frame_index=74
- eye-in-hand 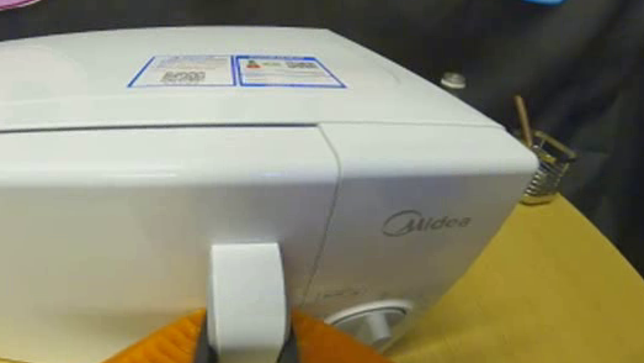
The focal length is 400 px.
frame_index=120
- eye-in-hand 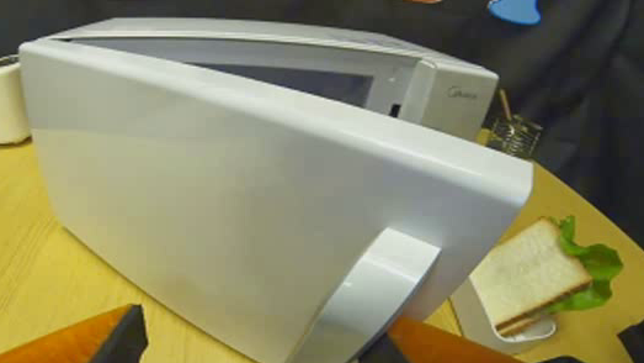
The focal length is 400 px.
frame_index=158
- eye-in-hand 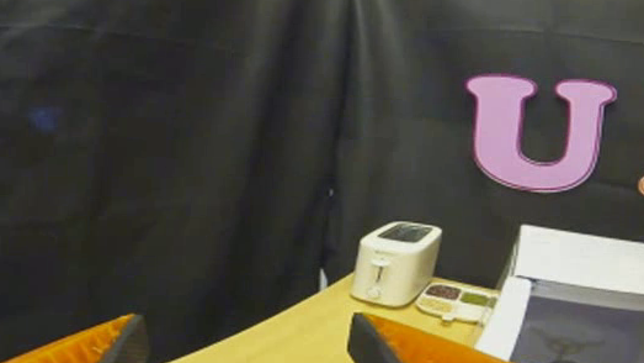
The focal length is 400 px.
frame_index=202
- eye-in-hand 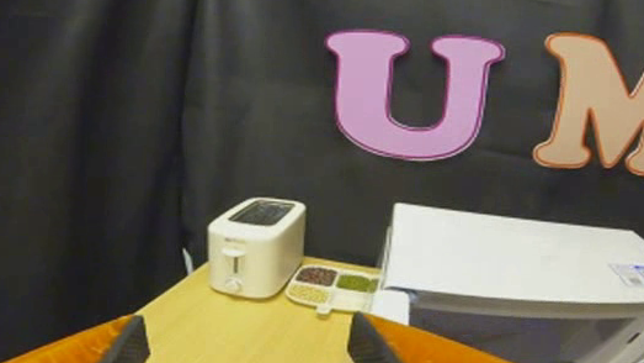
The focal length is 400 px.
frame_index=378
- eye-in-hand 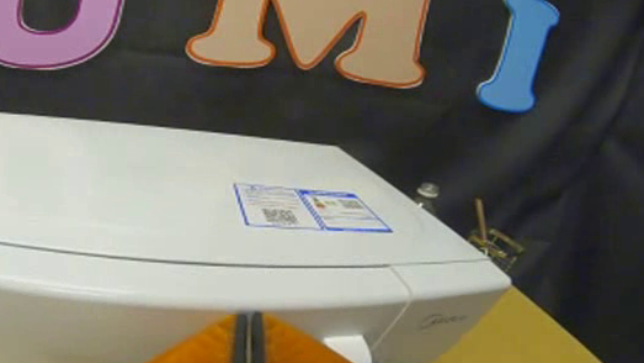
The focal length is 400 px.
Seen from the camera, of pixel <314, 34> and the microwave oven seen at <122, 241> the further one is pixel <314, 34>.
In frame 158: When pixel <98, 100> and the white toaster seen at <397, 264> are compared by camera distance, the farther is the white toaster seen at <397, 264>.
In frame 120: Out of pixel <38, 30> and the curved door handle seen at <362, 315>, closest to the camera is the curved door handle seen at <362, 315>.
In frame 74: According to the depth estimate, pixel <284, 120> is 13 centimeters from the camera.
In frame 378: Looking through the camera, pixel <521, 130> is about 64 centimeters away.
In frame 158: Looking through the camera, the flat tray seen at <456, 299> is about 71 centimeters away.
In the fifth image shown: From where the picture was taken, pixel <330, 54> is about 52 centimeters away.
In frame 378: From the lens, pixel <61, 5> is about 40 centimeters away.
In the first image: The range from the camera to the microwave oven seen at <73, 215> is 10 centimeters.
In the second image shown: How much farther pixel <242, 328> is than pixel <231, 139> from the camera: 8 centimeters.
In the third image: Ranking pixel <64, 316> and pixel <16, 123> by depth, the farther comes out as pixel <64, 316>.
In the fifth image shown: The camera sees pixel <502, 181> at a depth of 66 centimeters.
